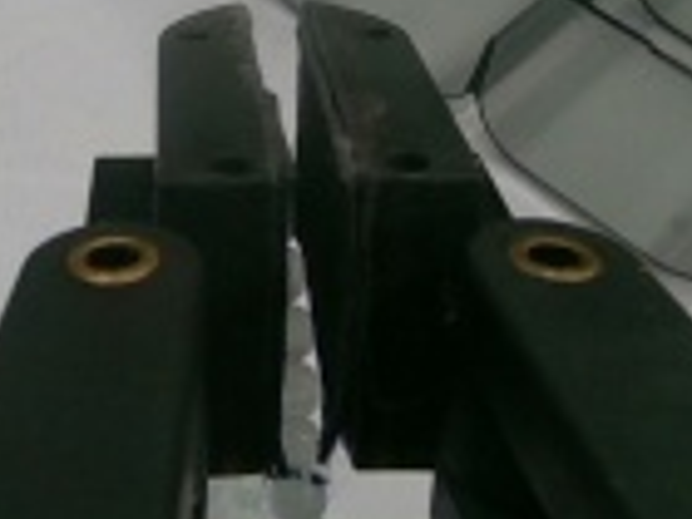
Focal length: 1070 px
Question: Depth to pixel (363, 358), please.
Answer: Pixel (363, 358) appears at a camera distance of 8.6 cm.

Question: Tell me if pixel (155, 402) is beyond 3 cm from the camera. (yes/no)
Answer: yes

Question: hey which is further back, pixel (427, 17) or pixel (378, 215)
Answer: Of the two, pixel (427, 17) and pixel (378, 215), the farther is pixel (427, 17).

